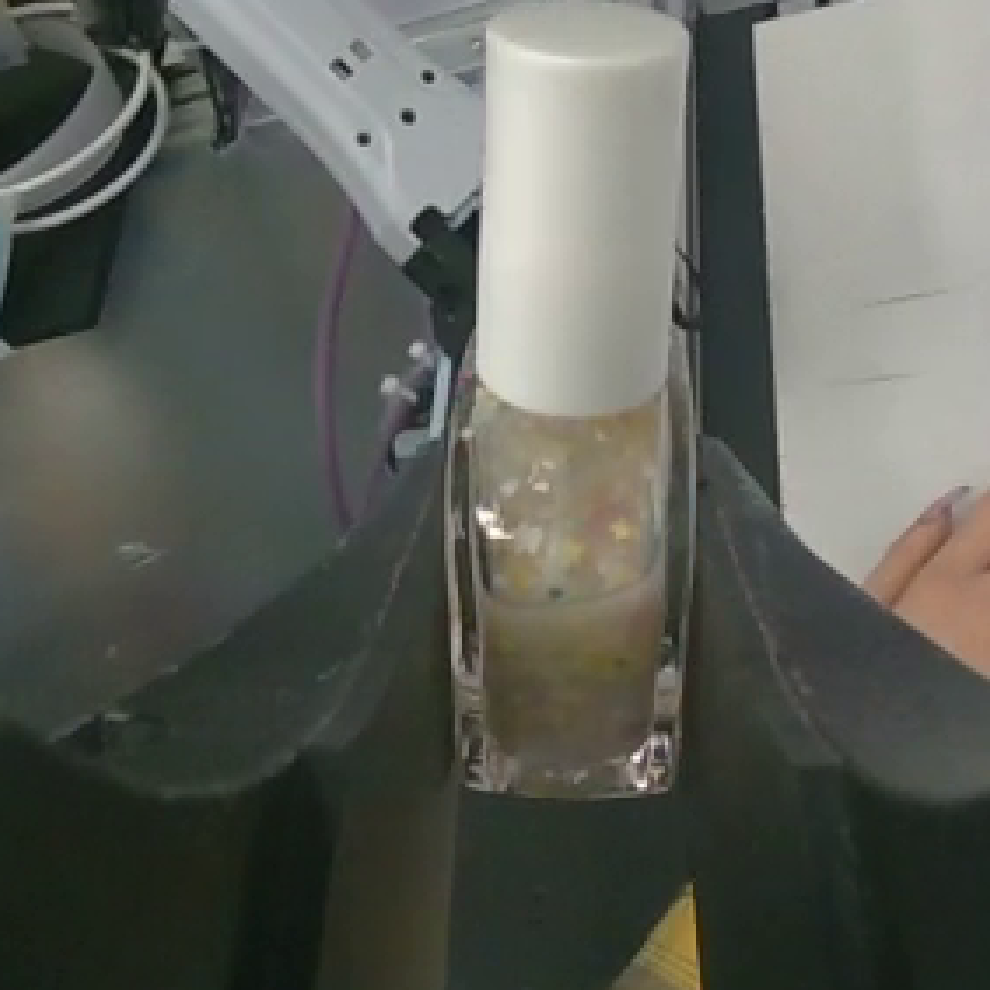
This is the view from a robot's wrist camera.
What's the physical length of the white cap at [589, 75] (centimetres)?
roughly 3.3 centimetres
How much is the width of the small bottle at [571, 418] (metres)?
roughly 0.020 metres
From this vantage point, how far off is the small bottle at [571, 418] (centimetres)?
roughly 11.2 centimetres
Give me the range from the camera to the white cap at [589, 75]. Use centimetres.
roughly 10.0 centimetres
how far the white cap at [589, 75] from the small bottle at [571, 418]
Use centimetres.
roughly 2.9 centimetres
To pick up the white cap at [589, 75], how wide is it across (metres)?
roughly 0.015 metres
